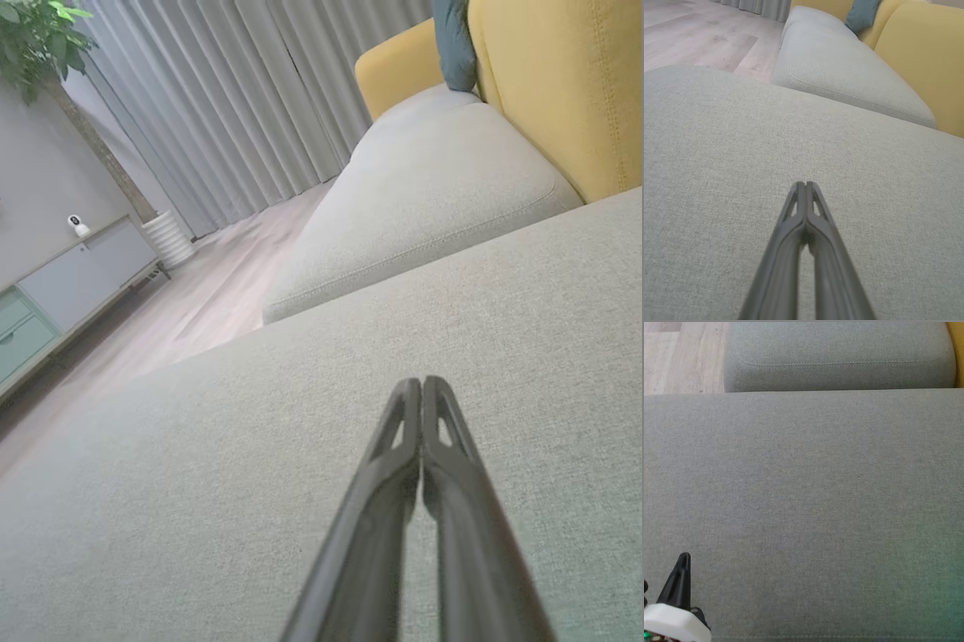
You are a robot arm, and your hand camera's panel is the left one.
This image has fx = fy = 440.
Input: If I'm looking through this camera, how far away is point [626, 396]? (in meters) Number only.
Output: 0.20
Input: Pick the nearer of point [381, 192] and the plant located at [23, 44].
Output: point [381, 192]
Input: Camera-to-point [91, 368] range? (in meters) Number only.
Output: 2.40
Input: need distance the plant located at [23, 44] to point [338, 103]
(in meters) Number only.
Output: 2.00
